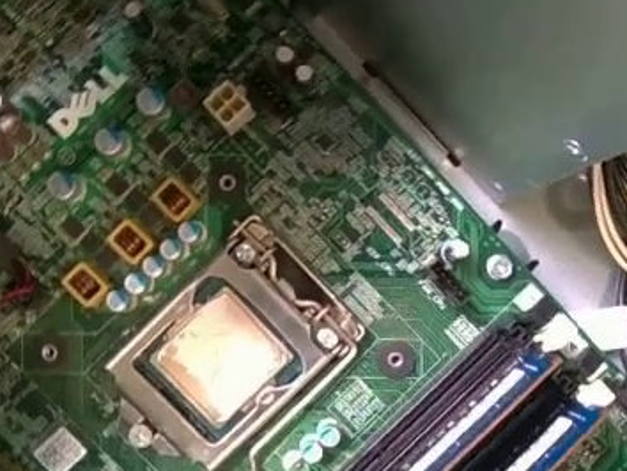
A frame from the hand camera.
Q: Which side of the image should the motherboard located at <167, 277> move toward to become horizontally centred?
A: right
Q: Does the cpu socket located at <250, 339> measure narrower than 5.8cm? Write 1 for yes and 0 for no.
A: 1
